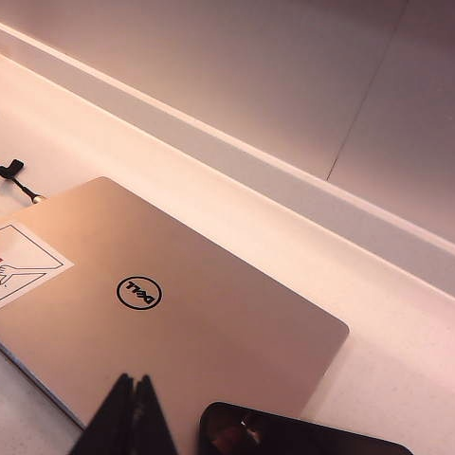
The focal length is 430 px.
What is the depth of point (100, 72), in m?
0.71
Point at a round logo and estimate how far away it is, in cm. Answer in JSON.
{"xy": [138, 293], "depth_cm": 37.9}
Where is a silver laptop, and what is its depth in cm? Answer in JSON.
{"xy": [92, 288], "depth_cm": 37.4}
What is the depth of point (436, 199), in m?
0.47
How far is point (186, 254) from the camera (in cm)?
43.3
